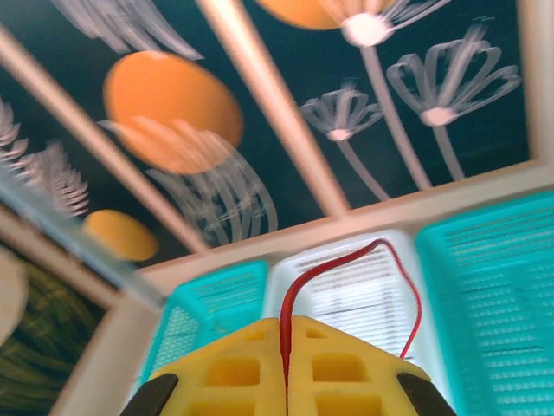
<question>In this image, which is closer: the surface at (197, 158) or the surface at (522, 211)?</question>
<answer>Going with the surface at (522, 211).</answer>
<question>camera to the surface at (80, 193) distance pls
Round it.</question>
<answer>Approximately 29 inches.</answer>
<question>What is the depth value of the surface at (528, 114)? Round it.</question>
<answer>I'd say 19 inches.</answer>
